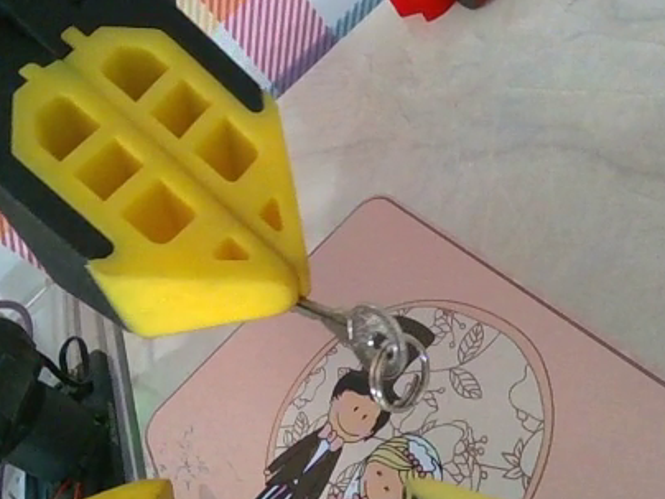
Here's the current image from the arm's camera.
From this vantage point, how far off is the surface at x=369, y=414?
25.0 cm from the camera.
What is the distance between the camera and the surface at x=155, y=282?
About 11.5 cm from the camera.
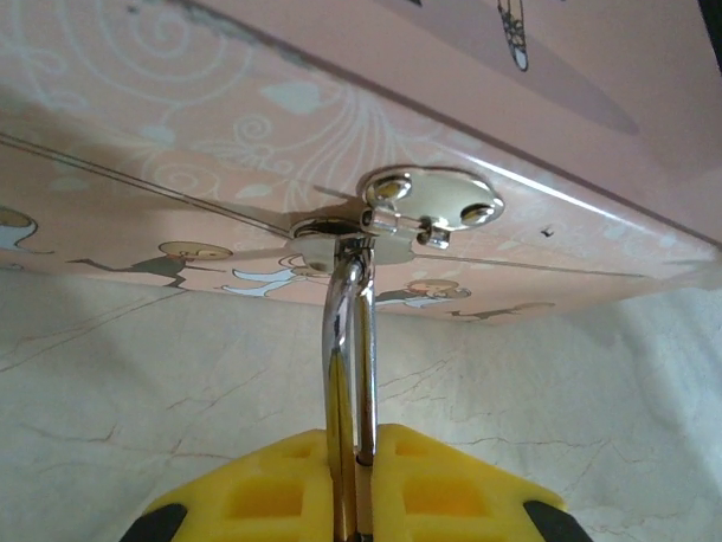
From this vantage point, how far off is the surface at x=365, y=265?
7.2 cm from the camera.
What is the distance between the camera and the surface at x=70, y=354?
About 9.8 cm from the camera.
